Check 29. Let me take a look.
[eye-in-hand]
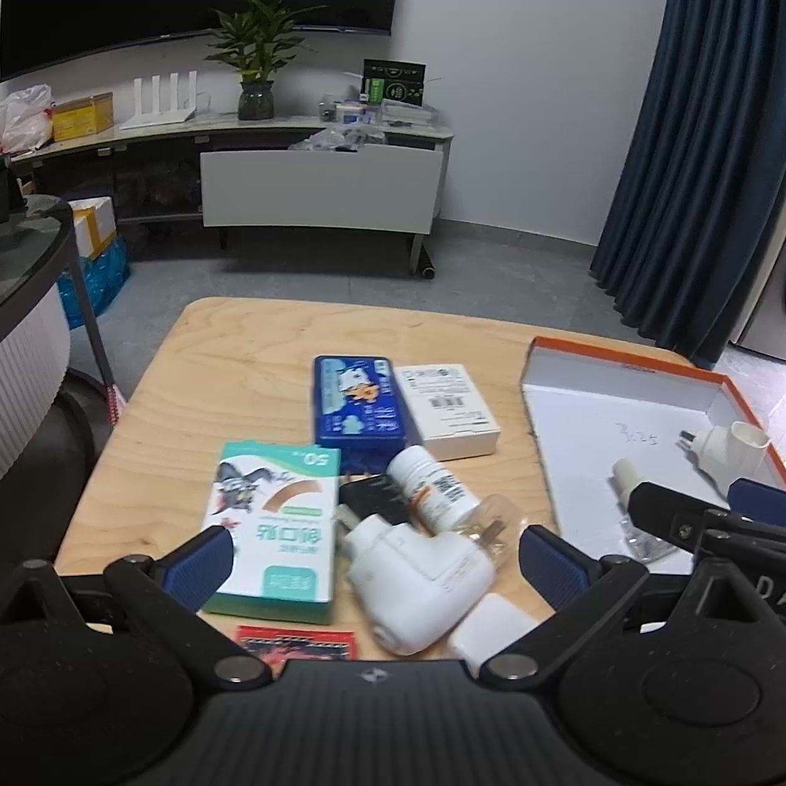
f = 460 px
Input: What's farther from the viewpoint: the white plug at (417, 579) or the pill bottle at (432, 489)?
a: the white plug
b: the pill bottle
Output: b
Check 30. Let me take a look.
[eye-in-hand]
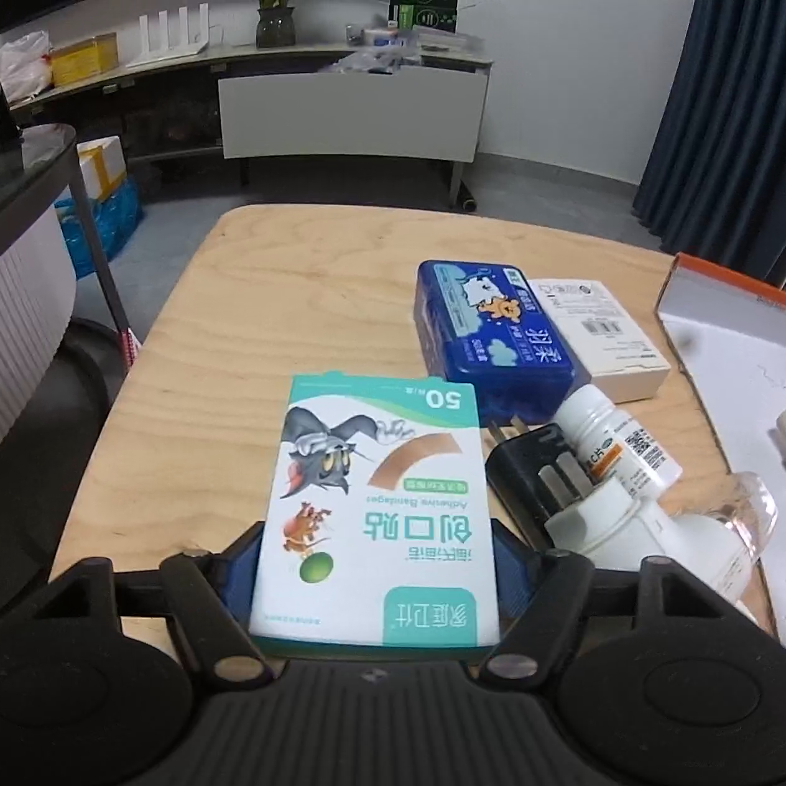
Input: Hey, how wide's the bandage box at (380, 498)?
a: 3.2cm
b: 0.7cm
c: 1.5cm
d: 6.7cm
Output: d
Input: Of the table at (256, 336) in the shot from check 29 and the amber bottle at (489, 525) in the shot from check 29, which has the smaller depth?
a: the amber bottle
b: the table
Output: a
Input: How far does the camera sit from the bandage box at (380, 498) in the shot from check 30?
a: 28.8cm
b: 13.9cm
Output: b
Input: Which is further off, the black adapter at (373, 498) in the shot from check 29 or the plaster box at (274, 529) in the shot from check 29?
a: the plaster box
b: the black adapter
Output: b
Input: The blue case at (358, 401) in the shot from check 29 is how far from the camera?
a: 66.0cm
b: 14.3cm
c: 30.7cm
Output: c
